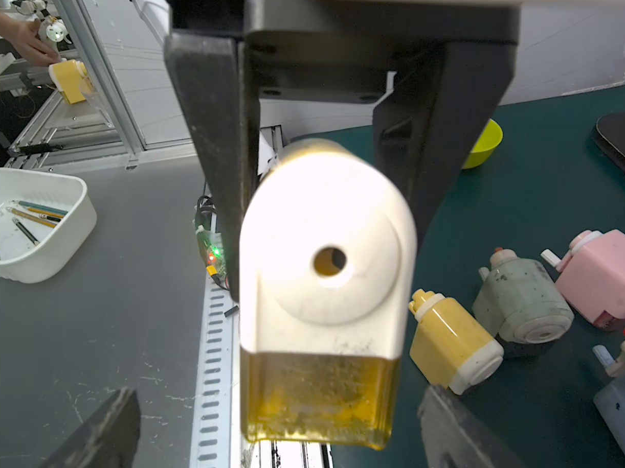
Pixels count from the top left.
- Tell me the horizontal and vertical moves to align the end effector with the point at column 304, row 373.
- 0.007 metres to the right, 0.006 metres up
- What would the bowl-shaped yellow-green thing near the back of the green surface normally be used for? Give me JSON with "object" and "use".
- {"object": "yellow-green bowl", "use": "holding food or small items"}
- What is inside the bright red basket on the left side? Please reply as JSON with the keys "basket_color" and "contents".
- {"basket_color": "white, not red", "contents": "several thin pencil-like sticks"}
- How much more forward travel do the fingers need to be level with the point at column 304, row 373?
- about 0.005 metres
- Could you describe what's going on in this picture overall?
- A dark gripper is holding a container with a white end and a see-through yellowish body above a workspace split between a grey surface and a dark green one. More containers in yellow, grey-green and pink lie on the green side, while a white basket with pencil-like sticks sits on the grey side. At the top left, a hand is near another yellow and white item beside a metal frame.
